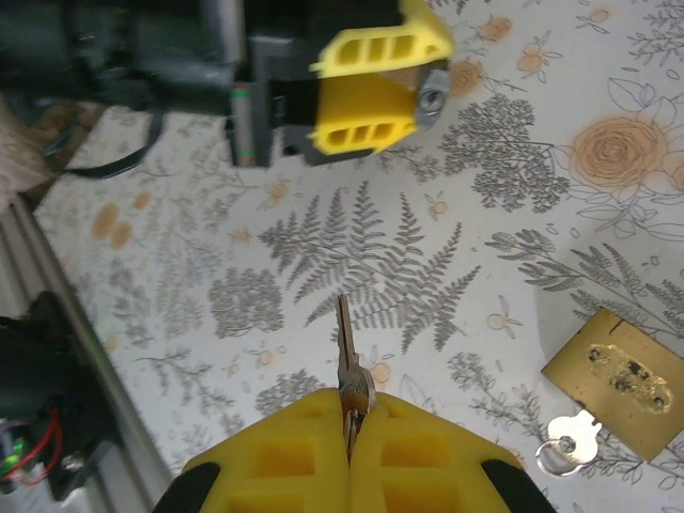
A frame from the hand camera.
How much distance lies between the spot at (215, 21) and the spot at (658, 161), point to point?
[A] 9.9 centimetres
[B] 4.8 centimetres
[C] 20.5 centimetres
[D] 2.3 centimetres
C
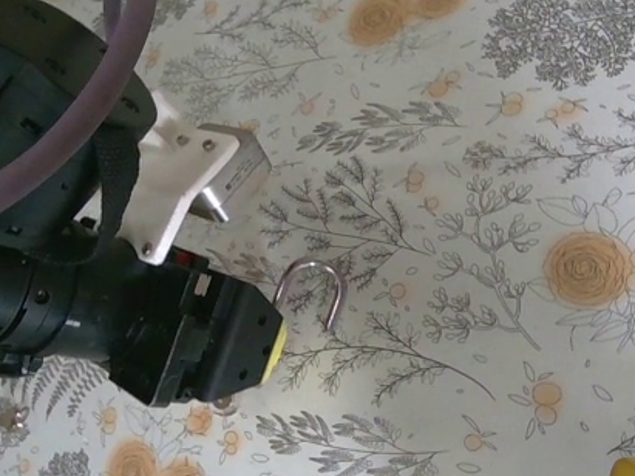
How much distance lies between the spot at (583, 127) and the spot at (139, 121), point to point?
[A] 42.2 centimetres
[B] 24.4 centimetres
B
